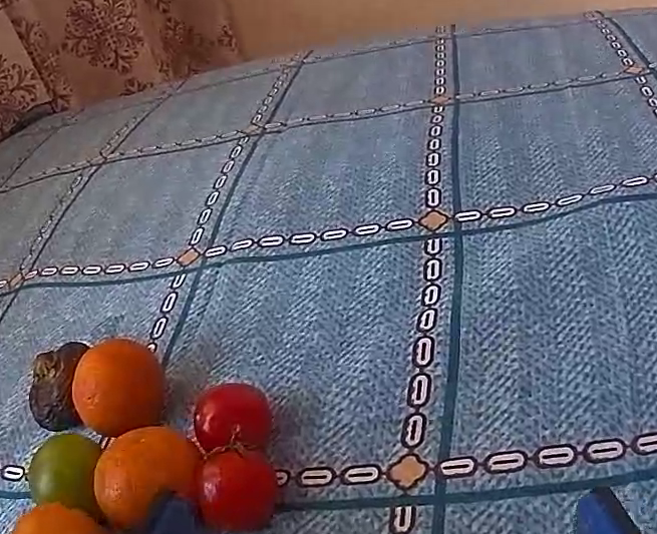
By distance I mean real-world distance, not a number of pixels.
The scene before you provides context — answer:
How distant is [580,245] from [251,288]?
5.83 inches

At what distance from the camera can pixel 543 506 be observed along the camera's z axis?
0.166m

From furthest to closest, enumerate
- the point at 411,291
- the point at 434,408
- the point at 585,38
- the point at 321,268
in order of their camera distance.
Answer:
the point at 585,38, the point at 321,268, the point at 411,291, the point at 434,408

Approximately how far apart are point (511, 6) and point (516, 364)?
38.56 inches

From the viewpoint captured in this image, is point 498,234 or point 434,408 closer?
point 434,408

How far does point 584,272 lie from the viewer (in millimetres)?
230

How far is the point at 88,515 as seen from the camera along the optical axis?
0.588 ft

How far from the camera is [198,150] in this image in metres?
0.411

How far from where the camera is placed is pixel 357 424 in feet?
0.691

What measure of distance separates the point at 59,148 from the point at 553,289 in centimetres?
44.4

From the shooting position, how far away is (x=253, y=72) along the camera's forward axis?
0.525 m

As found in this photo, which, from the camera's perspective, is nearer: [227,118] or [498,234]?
[498,234]

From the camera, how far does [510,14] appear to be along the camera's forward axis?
1017mm

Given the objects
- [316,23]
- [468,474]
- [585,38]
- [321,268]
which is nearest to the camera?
[468,474]

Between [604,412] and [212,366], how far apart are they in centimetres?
15.6

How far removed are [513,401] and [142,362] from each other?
0.139m

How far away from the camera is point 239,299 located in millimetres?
283

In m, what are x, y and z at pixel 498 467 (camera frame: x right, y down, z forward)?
(0.053, 0.062, 0.180)

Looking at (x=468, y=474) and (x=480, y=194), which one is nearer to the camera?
(x=468, y=474)

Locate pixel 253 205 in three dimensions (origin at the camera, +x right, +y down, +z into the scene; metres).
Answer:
(-0.041, -0.034, 0.333)

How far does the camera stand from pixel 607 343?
20.1 cm

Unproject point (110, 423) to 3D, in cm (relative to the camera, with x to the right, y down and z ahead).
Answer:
(-8.3, 5.7, 21.9)

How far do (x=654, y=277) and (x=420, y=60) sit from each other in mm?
283
